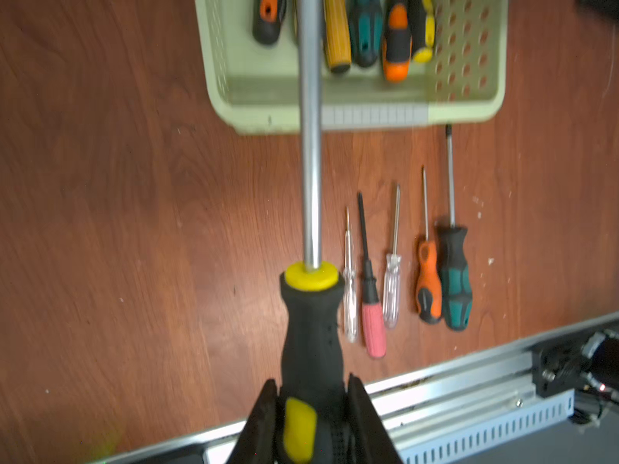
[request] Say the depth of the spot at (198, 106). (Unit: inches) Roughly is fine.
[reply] 9
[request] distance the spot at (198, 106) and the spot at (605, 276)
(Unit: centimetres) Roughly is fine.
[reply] 54
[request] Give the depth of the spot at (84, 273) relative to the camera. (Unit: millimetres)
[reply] 228
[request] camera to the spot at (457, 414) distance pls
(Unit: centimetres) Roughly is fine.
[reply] 32
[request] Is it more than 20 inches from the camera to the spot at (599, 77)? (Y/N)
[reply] N
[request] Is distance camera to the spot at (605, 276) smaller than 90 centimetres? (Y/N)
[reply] Y
